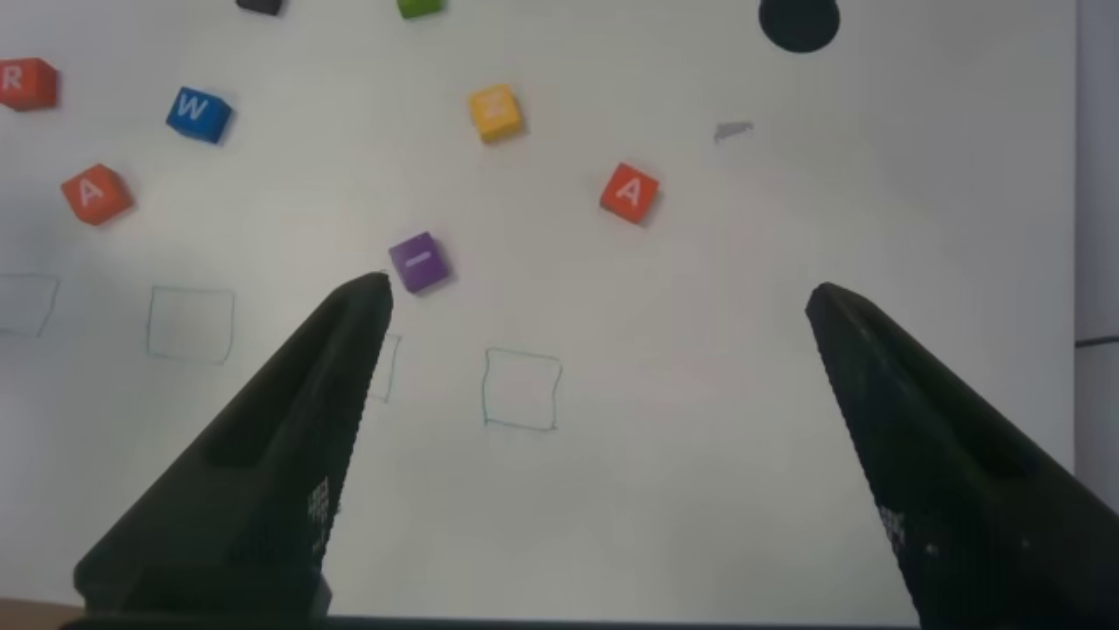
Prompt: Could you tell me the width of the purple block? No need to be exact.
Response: 3 cm

